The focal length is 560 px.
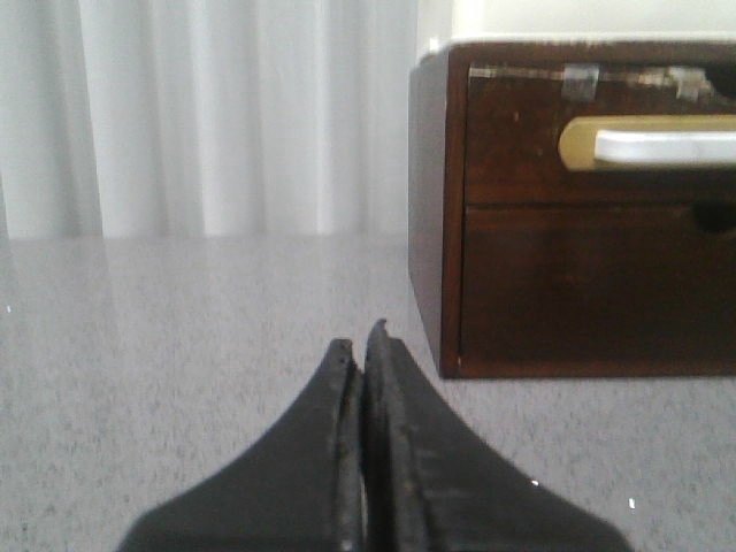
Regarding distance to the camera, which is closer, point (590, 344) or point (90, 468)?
point (90, 468)

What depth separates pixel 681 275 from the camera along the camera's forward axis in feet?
1.169

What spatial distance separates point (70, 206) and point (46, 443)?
56.0 centimetres

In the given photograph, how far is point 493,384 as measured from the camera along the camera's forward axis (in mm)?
370

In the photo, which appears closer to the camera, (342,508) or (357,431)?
(342,508)

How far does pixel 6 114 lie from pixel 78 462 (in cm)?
62.6

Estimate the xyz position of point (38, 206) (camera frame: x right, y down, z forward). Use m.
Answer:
(-0.457, -0.061, 0.786)

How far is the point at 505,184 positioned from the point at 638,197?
0.081 m

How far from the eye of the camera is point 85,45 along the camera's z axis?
726mm

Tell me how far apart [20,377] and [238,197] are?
0.433 metres

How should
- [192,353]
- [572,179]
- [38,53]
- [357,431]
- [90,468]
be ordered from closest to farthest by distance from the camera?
1. [357,431]
2. [90,468]
3. [572,179]
4. [192,353]
5. [38,53]

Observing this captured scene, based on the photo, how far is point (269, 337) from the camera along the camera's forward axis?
0.448 meters

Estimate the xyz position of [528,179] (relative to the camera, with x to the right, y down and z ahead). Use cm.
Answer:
(9.7, -4.3, 34.2)

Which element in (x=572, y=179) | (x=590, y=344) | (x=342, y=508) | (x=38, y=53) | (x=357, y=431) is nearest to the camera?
(x=342, y=508)

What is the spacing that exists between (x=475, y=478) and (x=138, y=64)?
0.783m

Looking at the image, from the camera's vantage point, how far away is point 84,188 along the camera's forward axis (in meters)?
0.785

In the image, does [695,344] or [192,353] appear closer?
[695,344]

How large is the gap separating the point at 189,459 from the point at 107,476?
0.128ft

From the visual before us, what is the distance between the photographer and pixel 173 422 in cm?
33.1

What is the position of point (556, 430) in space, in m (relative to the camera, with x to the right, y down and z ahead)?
(0.104, 0.101, 0.317)

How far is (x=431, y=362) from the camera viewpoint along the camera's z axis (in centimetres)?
40.0

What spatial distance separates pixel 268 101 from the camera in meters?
0.753

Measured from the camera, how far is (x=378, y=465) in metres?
0.091
